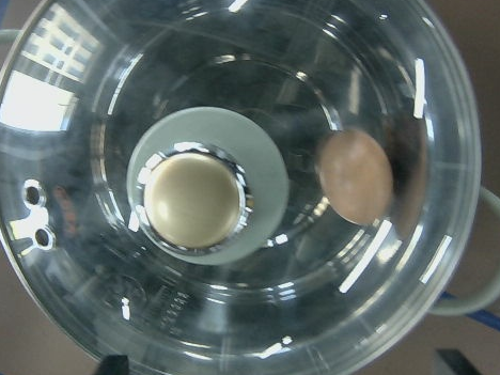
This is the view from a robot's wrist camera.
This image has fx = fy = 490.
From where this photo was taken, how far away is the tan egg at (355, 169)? 29 centimetres
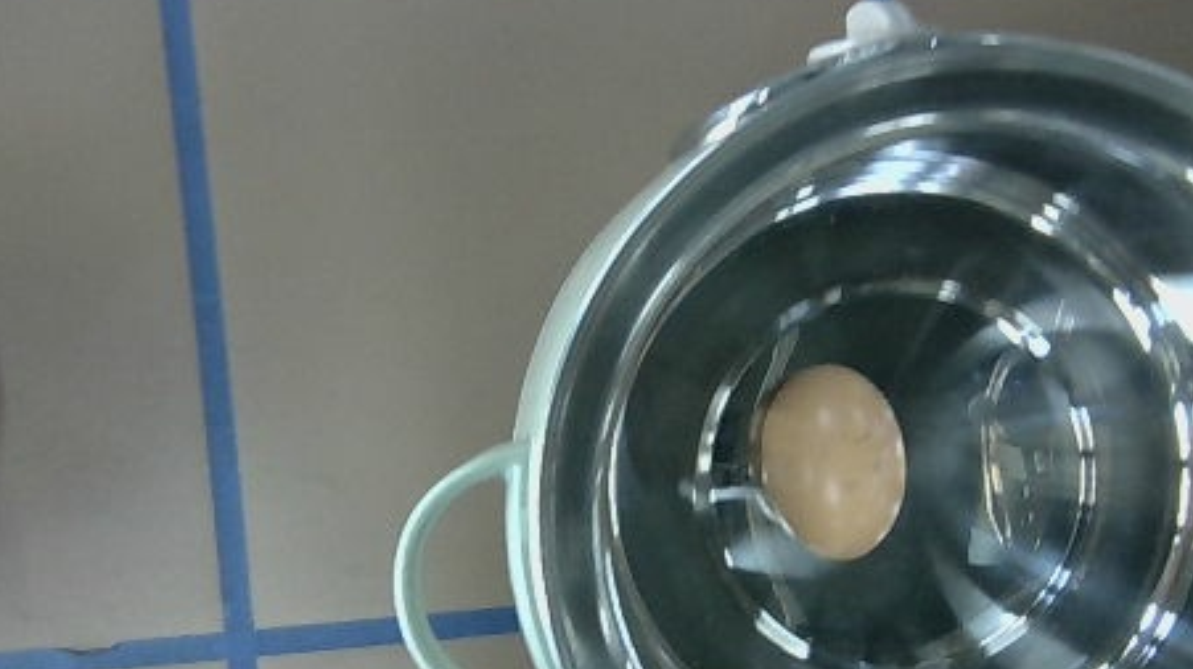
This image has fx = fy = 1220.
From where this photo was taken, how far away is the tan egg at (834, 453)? 38 centimetres
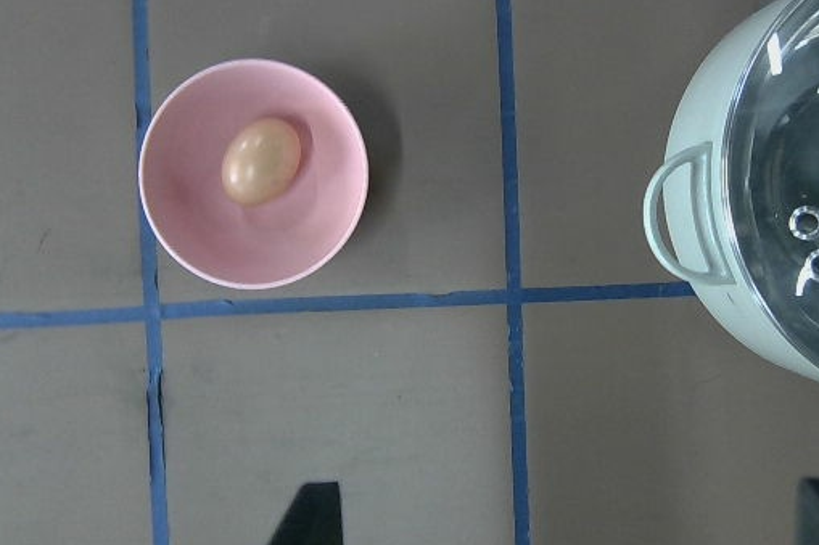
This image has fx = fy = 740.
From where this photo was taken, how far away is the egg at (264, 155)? 49 centimetres
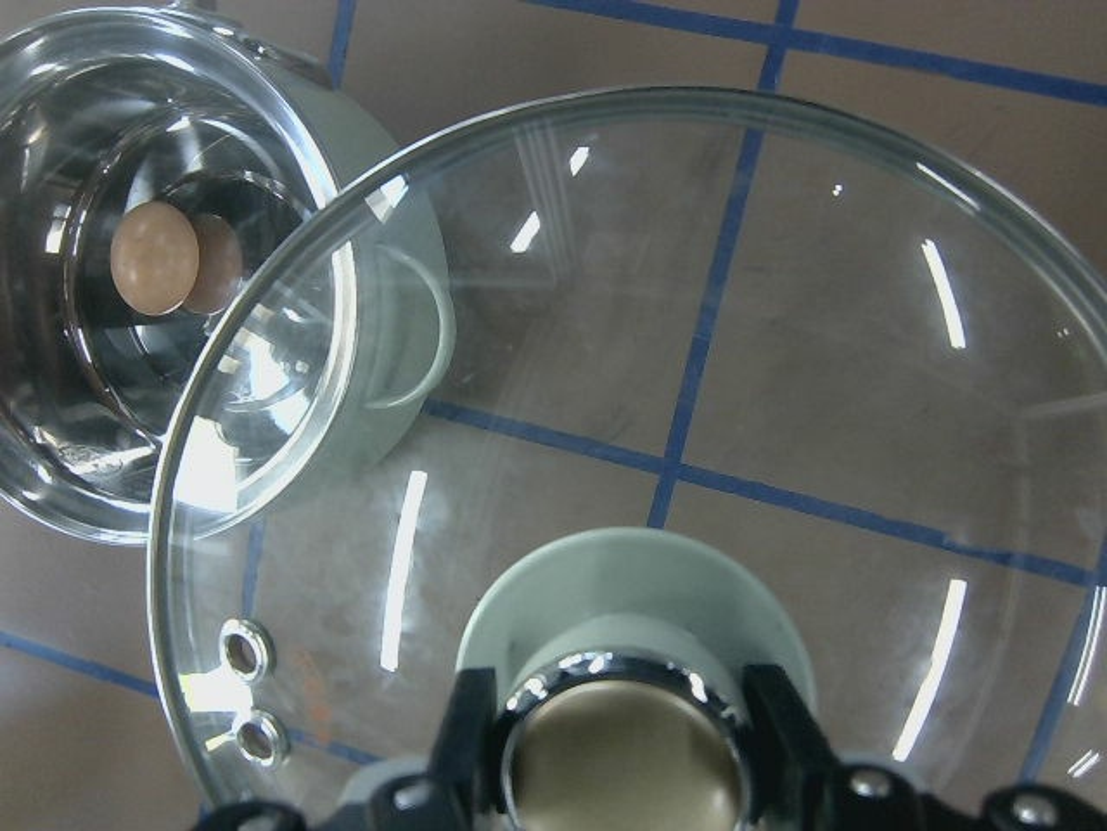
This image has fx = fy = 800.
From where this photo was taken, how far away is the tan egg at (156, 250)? 40 centimetres
